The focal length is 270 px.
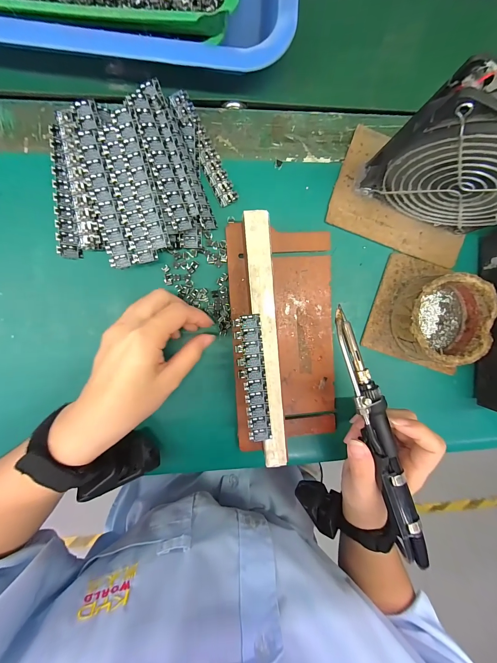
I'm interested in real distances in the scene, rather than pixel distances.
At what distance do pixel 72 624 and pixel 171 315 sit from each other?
0.220m

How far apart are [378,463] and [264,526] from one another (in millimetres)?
127

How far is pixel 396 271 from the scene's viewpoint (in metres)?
0.278

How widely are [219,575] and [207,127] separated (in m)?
0.383

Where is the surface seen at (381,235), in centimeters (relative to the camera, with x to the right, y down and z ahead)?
(13.4, -9.6, 27.4)

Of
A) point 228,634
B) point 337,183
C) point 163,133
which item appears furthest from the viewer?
point 337,183

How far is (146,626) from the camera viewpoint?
0.592 feet

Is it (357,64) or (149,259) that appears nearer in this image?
(149,259)

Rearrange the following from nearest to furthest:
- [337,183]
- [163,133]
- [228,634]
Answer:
[228,634], [163,133], [337,183]

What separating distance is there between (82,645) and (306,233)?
13.69 inches

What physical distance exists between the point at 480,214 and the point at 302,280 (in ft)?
0.516

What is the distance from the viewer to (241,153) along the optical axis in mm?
260

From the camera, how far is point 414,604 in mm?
293

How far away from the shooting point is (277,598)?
0.213 meters

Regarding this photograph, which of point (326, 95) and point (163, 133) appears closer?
point (163, 133)

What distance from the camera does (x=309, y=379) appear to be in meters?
0.274

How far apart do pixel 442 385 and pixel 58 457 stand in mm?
375

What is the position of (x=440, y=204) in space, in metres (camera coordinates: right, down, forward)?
(0.168, -0.110, 0.239)

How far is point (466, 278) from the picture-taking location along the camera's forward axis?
24.6 centimetres

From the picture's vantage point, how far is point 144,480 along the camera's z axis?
413 millimetres

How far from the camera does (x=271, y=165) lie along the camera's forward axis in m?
0.261

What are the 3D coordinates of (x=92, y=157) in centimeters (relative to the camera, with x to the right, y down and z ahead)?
(-12.7, -14.1, 22.2)

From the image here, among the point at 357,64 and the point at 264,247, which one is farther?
the point at 357,64
